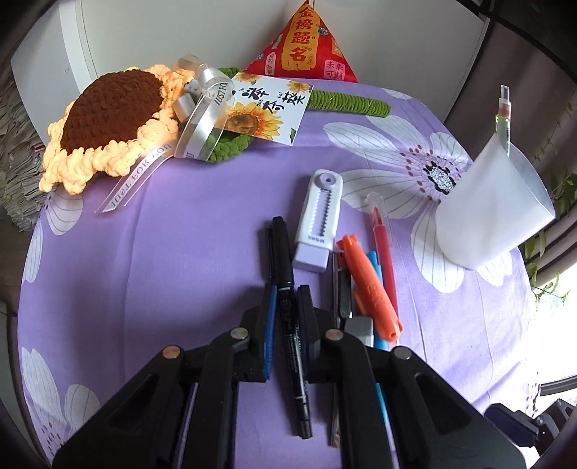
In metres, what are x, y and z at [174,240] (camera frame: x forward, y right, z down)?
(0.138, -0.079, 0.003)

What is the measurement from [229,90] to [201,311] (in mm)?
172

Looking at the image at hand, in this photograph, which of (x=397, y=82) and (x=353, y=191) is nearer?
(x=353, y=191)

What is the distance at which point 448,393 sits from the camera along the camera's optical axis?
41mm

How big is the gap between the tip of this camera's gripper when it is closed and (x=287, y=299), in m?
0.01

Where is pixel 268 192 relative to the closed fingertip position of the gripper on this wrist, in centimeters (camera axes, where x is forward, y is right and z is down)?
(3.2, -1.6, -6.7)

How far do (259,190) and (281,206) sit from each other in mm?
21

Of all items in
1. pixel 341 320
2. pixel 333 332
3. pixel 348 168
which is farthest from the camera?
pixel 348 168

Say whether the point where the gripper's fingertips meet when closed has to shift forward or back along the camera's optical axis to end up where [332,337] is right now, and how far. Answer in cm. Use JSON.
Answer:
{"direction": "back", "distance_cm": 5.7}

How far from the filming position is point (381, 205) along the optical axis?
168 mm

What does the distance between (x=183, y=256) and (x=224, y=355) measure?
0.09m

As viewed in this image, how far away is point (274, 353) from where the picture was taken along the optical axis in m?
0.11

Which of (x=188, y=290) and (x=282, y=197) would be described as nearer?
(x=188, y=290)

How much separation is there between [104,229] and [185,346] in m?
0.12

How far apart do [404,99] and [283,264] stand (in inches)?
13.90

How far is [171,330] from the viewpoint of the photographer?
0.362ft

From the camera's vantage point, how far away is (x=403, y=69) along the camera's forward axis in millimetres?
416

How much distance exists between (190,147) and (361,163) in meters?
0.15

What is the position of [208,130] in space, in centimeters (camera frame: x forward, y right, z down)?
(14.1, -5.9, -7.7)

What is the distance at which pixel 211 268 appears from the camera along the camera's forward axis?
0.432 feet

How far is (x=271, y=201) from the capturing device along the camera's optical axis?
0.523ft

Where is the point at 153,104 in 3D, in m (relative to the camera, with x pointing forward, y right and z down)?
(0.153, -0.129, -0.125)

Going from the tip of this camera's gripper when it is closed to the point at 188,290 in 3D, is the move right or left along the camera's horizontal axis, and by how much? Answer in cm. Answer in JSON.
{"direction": "left", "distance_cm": 6.2}

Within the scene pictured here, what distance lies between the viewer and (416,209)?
0.17m

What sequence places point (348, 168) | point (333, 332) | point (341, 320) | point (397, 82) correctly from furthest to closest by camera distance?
1. point (397, 82)
2. point (348, 168)
3. point (341, 320)
4. point (333, 332)

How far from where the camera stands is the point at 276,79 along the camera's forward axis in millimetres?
200

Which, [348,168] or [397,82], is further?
[397,82]
